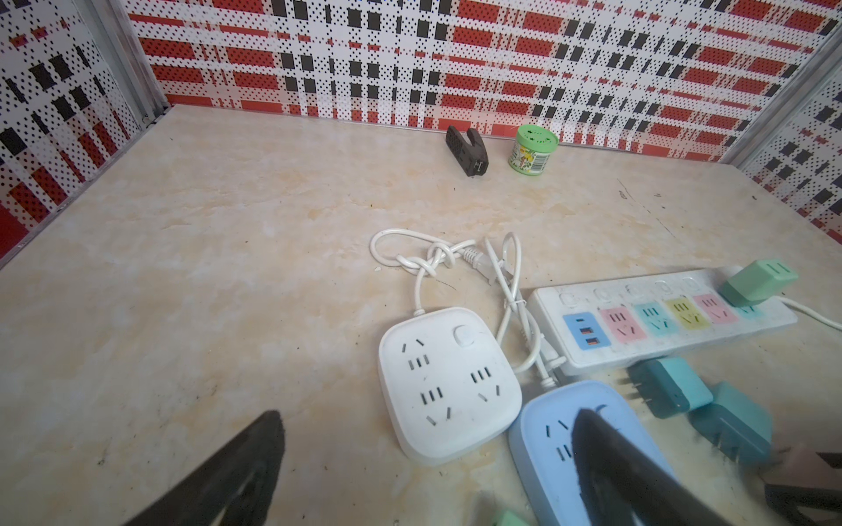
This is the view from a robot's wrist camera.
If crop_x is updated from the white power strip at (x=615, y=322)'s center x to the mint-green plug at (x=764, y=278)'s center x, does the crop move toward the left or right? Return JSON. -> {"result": "right"}
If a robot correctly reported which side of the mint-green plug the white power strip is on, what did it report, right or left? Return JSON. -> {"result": "left"}
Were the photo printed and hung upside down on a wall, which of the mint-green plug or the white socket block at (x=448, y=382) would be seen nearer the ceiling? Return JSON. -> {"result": "the white socket block"}
